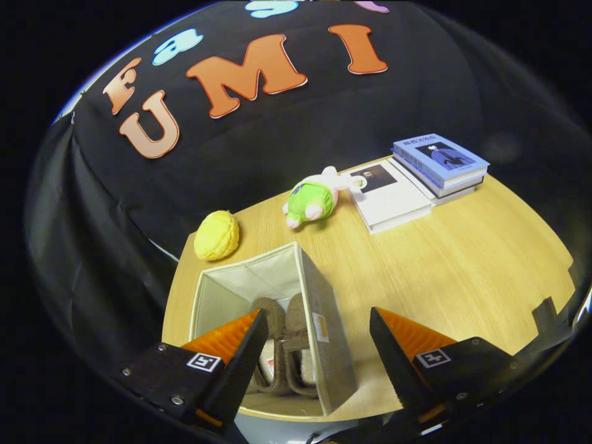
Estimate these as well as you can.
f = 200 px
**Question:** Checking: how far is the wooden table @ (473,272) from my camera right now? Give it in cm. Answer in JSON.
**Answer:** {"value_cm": 25.3}

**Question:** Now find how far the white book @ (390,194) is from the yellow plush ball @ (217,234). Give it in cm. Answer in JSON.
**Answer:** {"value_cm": 47.5}

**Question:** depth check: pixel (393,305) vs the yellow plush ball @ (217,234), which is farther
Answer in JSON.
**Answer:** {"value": "yellow plush ball @ (217,234)"}

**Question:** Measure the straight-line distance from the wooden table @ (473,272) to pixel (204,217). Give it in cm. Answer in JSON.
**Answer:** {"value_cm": 99.7}

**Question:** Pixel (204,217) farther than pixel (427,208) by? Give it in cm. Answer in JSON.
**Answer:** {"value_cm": 50.5}

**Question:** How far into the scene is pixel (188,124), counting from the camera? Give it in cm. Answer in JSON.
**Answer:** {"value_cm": 58.2}

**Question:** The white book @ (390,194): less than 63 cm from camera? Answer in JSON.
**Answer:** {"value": true}

